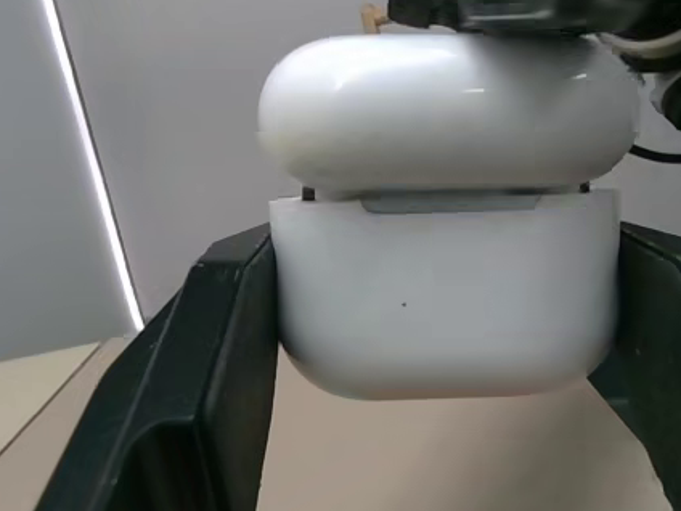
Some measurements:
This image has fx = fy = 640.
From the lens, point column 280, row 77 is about 7.8 centimeters away.
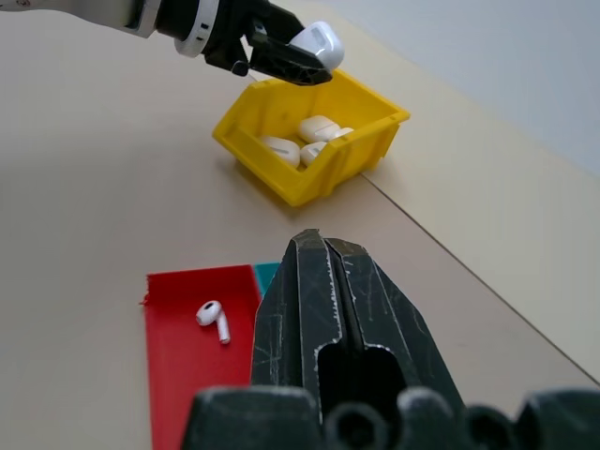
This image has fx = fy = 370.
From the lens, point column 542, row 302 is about 34.8 centimeters away.
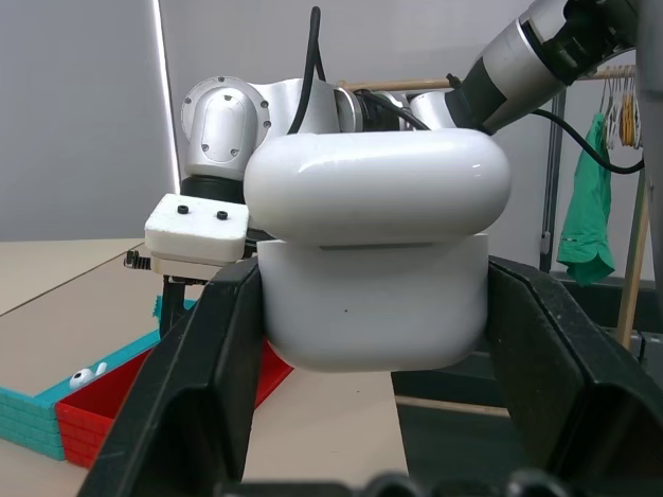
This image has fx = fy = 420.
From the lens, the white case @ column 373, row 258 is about 8.6 centimeters away.
